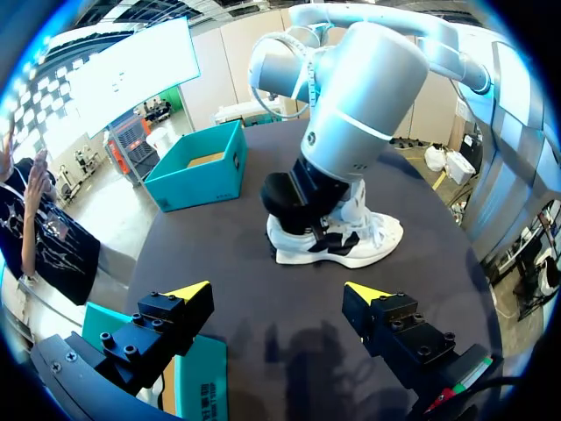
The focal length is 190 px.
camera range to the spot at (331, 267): 14.3 inches
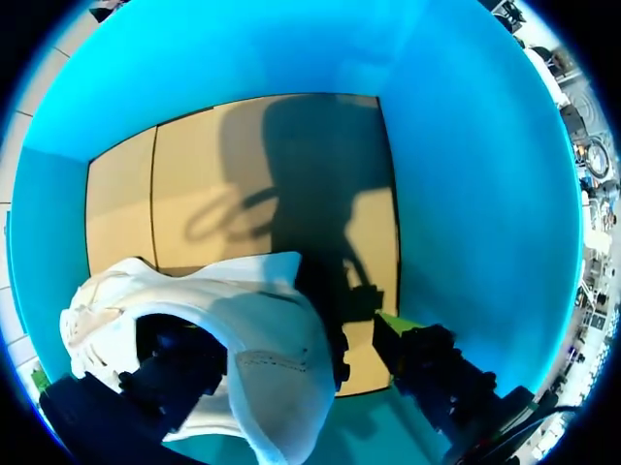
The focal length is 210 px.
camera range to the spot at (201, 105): 5.4 inches
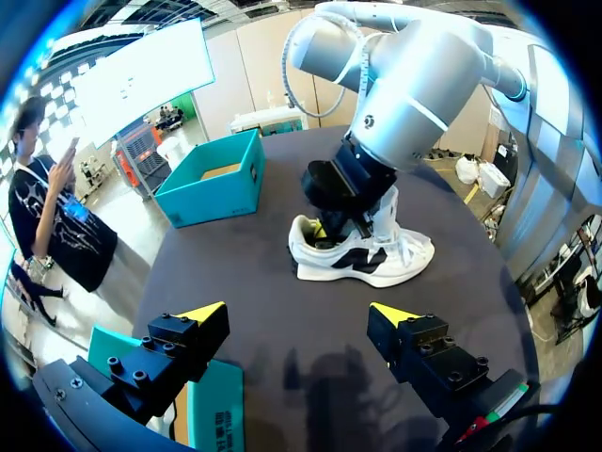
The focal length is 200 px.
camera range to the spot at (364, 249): 12.5 inches
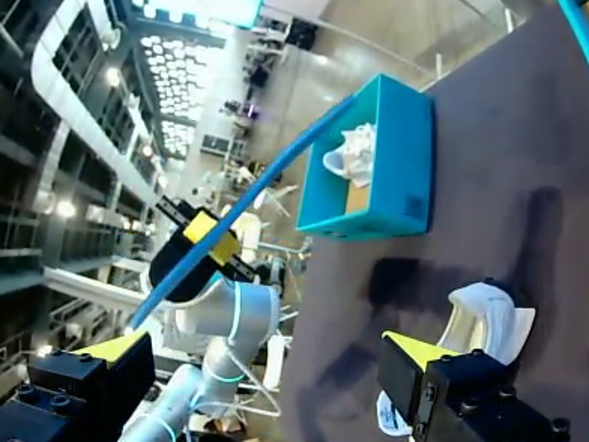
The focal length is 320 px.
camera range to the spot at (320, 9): 195.6 inches
